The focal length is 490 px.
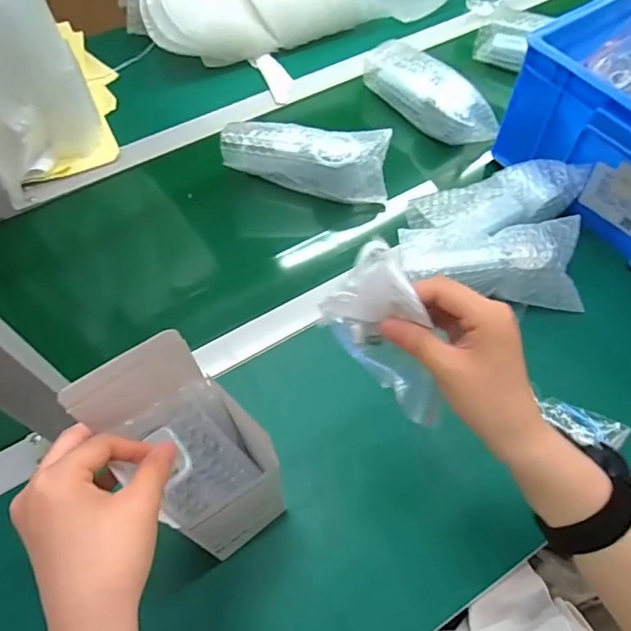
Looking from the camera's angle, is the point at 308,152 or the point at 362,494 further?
the point at 308,152

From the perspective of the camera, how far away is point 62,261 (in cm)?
72.9

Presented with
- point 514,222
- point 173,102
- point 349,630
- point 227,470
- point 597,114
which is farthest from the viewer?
point 173,102

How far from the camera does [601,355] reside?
64.6cm

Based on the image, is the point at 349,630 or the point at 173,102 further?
the point at 173,102

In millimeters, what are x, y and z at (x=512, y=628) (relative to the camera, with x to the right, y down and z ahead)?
(168, 267, 416)

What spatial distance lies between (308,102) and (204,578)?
2.129 ft

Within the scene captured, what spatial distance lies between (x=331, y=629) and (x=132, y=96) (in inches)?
29.58

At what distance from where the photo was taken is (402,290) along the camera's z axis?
275 millimetres

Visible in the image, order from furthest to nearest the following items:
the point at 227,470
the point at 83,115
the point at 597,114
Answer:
1. the point at 83,115
2. the point at 597,114
3. the point at 227,470

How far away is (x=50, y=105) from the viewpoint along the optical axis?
0.607m

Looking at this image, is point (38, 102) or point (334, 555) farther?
point (38, 102)

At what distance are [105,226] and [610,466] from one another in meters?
0.715

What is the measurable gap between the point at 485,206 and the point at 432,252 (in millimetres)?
97

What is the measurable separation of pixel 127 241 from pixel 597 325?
69.9cm

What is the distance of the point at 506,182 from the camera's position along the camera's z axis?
22.57 inches

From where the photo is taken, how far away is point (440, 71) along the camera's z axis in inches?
26.83

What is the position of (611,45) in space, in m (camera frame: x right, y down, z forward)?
(0.366, -0.334, 0.614)

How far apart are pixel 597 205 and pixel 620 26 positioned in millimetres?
248

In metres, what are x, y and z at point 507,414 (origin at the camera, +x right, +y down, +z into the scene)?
(0.111, 0.057, 0.284)

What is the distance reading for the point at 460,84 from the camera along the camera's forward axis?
668 millimetres

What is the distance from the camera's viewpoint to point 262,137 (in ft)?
1.913

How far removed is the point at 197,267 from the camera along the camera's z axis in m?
0.986
